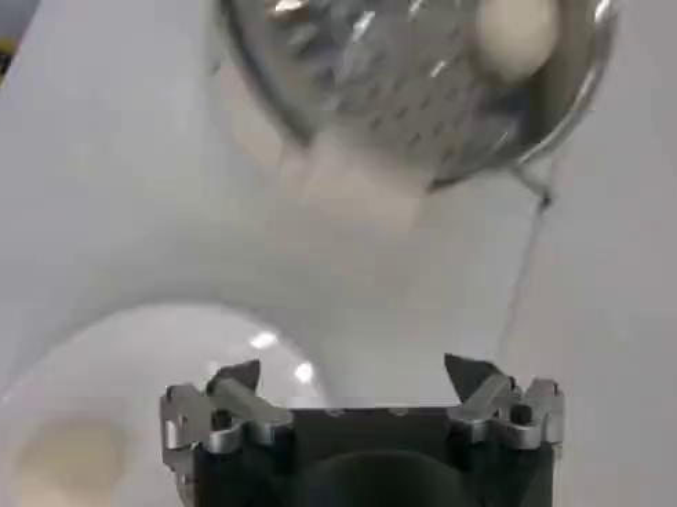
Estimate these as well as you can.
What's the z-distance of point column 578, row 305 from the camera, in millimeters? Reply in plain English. The distance between the lens and point column 578, row 305 is 527 millimeters.
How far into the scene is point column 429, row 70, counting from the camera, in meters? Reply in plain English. Point column 429, row 70 appears at a camera distance of 0.367 meters.
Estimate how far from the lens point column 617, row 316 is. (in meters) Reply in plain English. Measured from the camera, point column 617, row 316 is 0.516 meters away.
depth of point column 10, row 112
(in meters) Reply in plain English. Point column 10, row 112 sits 0.379 meters from the camera.
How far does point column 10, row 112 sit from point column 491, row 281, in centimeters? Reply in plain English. A string stretched from point column 491, row 281 to point column 10, row 112 would measure 52.9 centimeters.
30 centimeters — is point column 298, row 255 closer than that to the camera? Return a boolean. False
